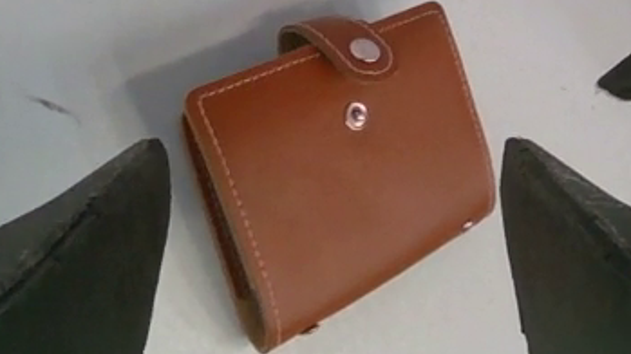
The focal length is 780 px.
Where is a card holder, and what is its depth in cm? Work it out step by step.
Pixel: (335, 134)
Edges: (300, 24), (379, 285)
Apparent size = √((379 − 300)² + (285 − 24)²) = 273 px
True size ≈ 8.5 cm
Distance from the camera = focal length × true size / apparent size = 780 × 8.5 / 273 = 24.3 cm
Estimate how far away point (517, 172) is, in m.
0.133
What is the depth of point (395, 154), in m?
0.249
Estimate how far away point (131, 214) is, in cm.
11.9
